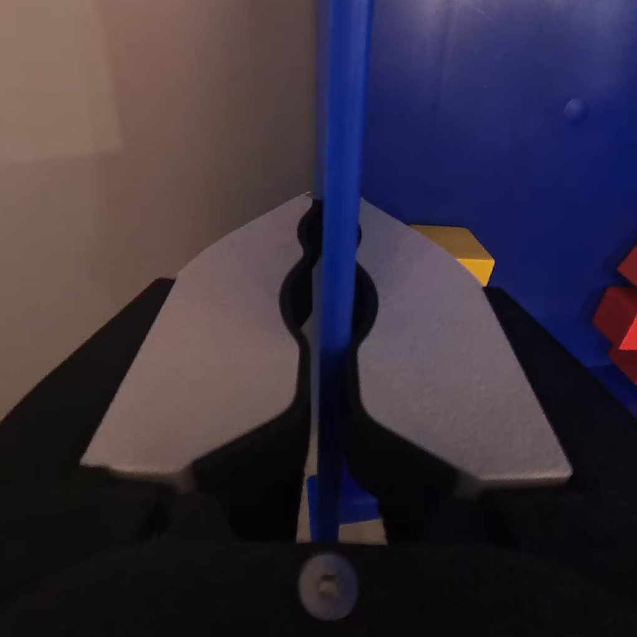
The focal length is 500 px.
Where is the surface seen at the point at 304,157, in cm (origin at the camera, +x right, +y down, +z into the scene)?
(-0.5, -5.7, 16.4)

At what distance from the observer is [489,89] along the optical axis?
0.511 ft

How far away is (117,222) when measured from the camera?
17.0 cm

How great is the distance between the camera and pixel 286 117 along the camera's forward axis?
155 millimetres

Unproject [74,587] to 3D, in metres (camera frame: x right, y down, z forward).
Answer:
(-0.024, 0.025, 0.054)

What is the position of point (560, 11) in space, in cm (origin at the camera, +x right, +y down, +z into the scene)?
(7.7, -9.9, 14.3)

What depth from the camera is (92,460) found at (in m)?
0.069

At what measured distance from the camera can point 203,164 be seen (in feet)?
0.528

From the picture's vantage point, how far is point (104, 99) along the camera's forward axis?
5.68 inches

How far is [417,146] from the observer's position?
0.164 meters

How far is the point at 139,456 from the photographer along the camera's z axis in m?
0.069

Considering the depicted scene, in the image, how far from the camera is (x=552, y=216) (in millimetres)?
191
